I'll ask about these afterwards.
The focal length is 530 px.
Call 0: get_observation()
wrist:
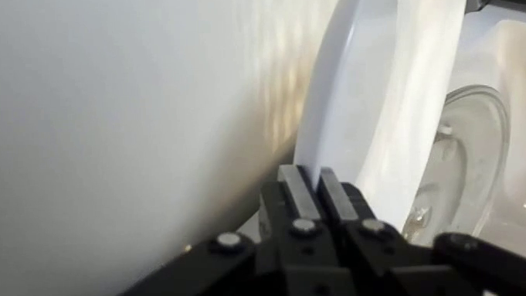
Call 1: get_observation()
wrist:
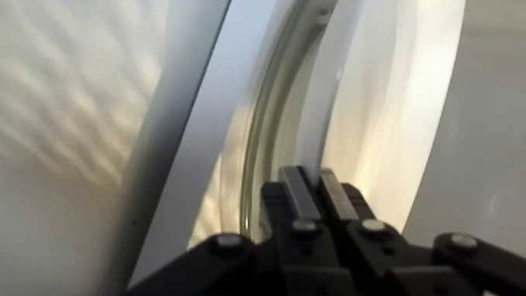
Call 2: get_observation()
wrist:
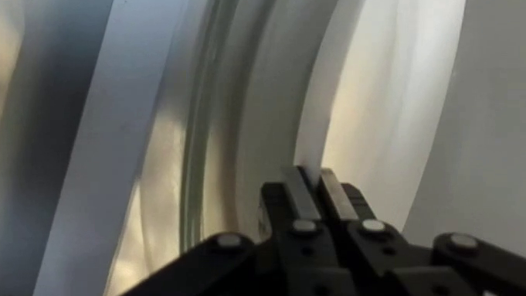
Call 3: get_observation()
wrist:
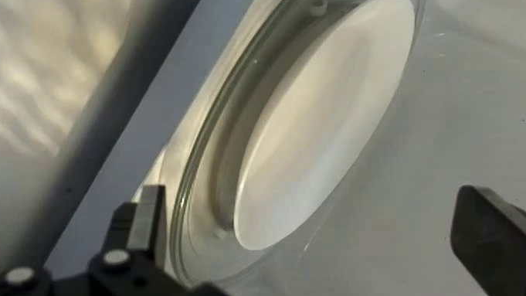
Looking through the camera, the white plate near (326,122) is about 0.377 m away.
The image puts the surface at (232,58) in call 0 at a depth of 0.316 m.
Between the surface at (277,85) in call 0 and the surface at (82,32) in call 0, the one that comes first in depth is the surface at (82,32) in call 0.
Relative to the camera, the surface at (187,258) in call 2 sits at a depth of 0.114 m.
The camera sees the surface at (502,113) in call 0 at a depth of 0.496 m.
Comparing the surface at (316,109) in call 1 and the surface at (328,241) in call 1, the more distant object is the surface at (316,109) in call 1.
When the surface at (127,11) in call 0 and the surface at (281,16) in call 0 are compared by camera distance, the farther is the surface at (281,16) in call 0.
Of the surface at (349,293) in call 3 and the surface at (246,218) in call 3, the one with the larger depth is the surface at (349,293) in call 3.
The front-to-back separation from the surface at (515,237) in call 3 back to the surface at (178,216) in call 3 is 0.158 m.
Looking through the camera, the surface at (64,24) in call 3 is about 0.220 m away.
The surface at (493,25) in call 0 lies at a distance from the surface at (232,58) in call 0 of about 0.244 m.
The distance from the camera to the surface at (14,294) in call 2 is 0.171 m.
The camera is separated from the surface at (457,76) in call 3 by 0.473 m.
